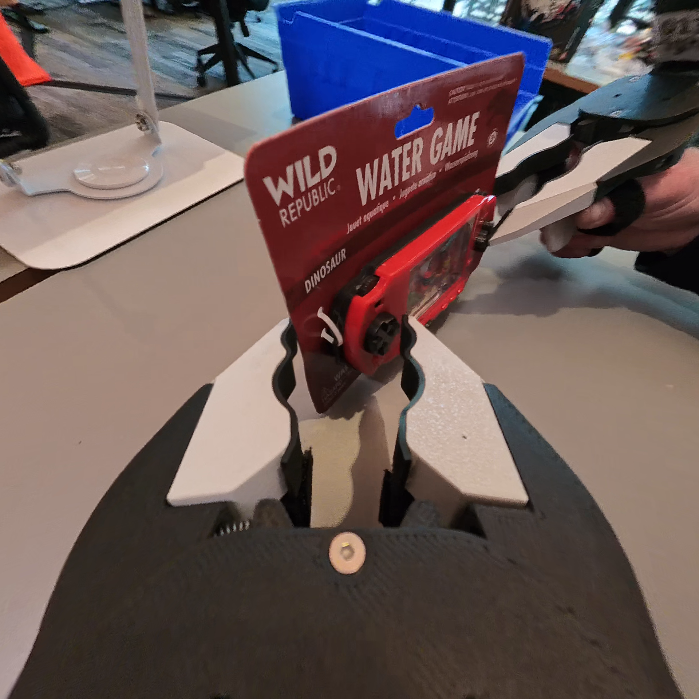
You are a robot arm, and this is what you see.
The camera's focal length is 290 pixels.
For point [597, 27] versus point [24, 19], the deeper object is point [24, 19].
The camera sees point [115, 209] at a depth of 10.5 inches.
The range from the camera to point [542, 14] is 45.3 inches.
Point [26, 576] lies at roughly 5.2 inches from the camera.
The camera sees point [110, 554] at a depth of 2.1 inches.
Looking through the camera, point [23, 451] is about 6.3 inches away.
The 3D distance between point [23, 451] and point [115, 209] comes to 8.4 inches.
